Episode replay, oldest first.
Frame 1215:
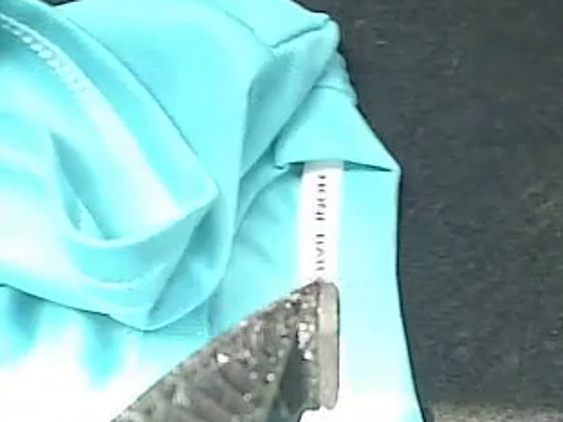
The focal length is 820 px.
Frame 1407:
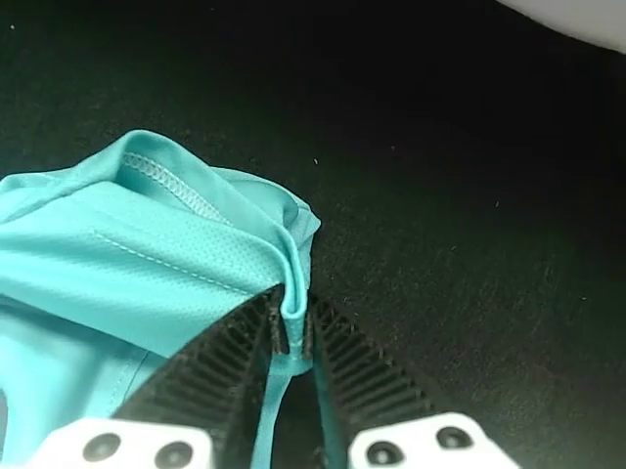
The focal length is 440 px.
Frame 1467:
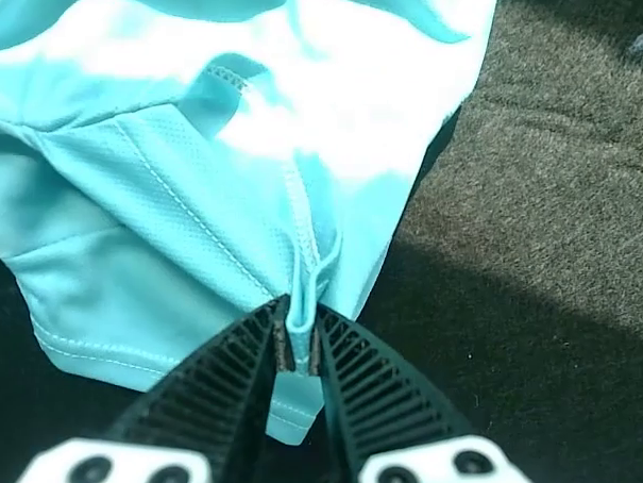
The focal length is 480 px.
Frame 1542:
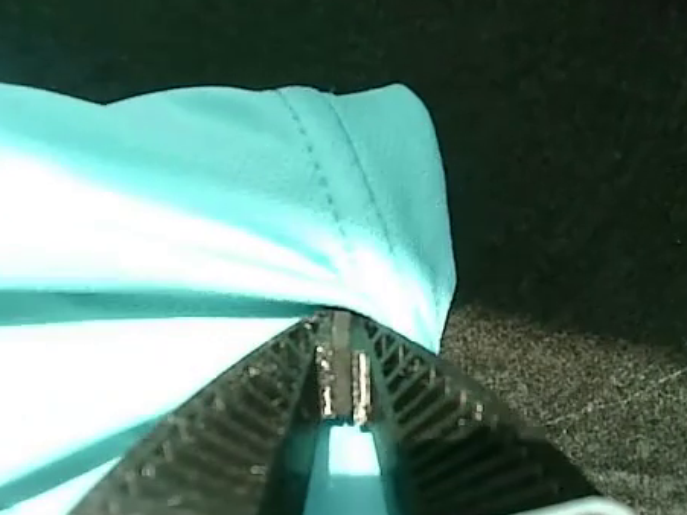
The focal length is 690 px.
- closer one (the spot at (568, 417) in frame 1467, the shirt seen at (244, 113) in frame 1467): the shirt seen at (244, 113) in frame 1467
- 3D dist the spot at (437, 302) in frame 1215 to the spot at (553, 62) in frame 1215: 7 centimeters
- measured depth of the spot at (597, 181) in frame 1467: 20 centimeters
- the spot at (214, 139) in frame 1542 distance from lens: 13 centimeters
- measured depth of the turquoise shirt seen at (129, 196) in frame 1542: 12 centimeters
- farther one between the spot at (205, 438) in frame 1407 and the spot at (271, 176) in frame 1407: the spot at (271, 176) in frame 1407
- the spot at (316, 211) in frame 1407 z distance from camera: 20 centimeters
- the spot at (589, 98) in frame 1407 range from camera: 23 centimeters
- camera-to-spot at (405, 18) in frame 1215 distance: 21 centimeters
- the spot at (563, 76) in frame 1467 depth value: 19 centimeters
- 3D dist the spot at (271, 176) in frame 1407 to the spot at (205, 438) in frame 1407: 13 centimeters
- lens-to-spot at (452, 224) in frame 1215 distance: 22 centimeters
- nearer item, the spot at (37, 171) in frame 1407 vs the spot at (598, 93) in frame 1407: the spot at (37, 171) in frame 1407
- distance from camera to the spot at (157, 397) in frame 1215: 11 centimeters
